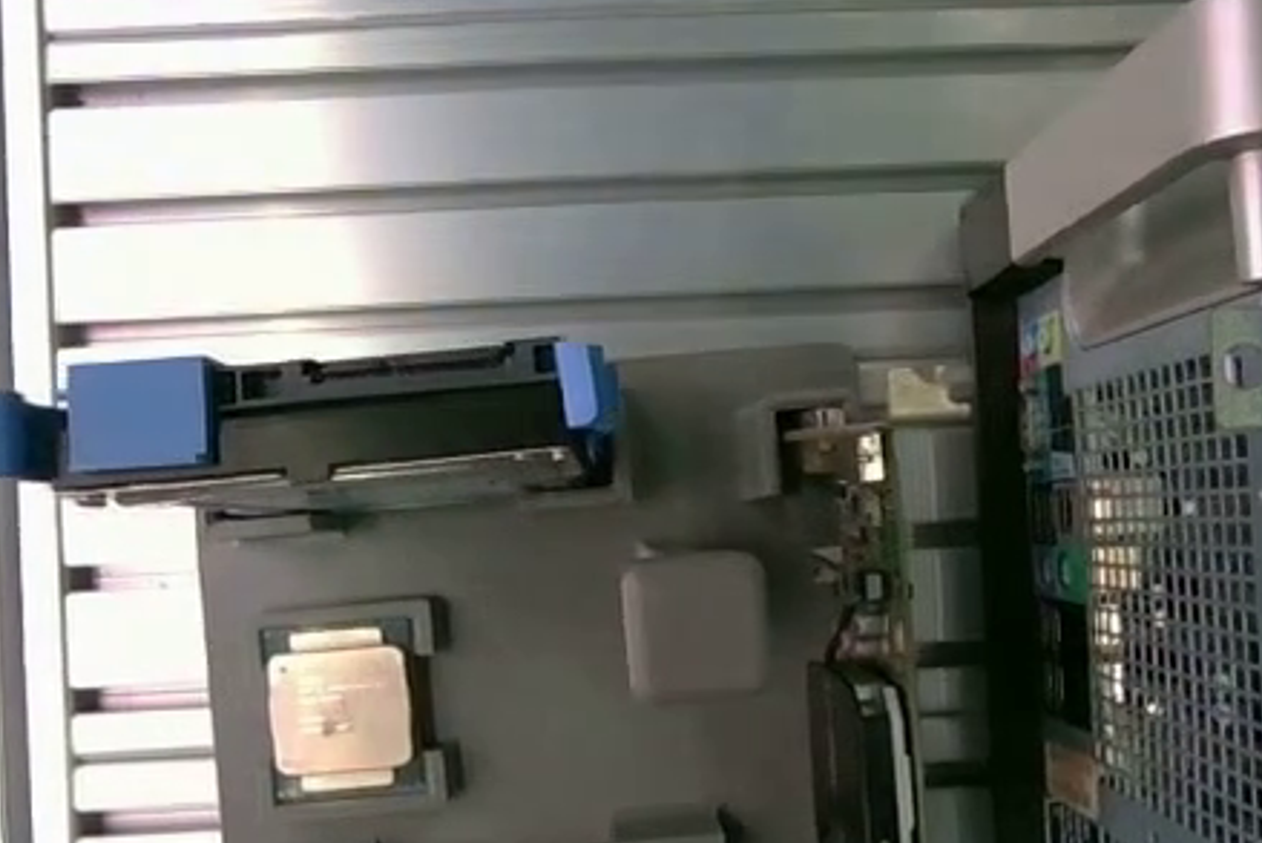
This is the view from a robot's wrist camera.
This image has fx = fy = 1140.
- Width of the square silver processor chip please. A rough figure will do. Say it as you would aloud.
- Four centimetres
